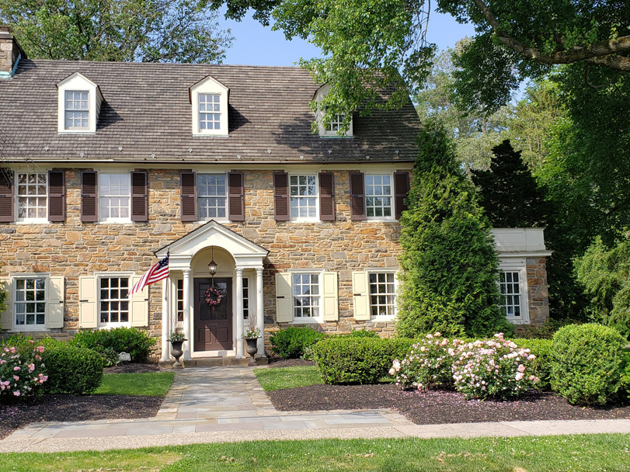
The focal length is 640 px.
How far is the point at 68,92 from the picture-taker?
1715 cm

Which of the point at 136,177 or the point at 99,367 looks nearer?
the point at 99,367

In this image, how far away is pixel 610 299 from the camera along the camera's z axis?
27836 millimetres

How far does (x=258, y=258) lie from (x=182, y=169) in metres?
3.27

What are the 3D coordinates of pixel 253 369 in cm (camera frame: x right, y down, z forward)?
(-144, 313, 1498)

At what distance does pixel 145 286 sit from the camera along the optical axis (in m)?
16.4

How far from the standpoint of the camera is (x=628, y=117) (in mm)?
17255

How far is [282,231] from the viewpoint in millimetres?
17156

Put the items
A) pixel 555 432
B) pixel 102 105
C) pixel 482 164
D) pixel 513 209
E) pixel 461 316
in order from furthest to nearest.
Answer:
pixel 482 164
pixel 513 209
pixel 102 105
pixel 461 316
pixel 555 432

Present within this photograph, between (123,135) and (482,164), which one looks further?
(482,164)

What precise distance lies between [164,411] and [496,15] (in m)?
12.1

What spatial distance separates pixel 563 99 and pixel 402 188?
17.8 feet

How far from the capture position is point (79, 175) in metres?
16.5

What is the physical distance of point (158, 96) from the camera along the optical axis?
18591 millimetres

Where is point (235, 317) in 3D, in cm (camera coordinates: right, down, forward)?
(-206, 211, 1659)

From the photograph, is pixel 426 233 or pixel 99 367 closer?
pixel 99 367

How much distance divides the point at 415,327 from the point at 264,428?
7738 millimetres

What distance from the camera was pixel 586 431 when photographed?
7971mm

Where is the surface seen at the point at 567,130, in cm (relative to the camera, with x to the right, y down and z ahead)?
(902, -376, 2280)

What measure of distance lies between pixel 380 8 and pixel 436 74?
86.5 feet

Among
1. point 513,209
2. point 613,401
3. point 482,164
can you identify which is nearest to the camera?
point 613,401

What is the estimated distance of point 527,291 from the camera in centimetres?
1747

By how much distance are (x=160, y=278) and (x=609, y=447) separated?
10.5 metres
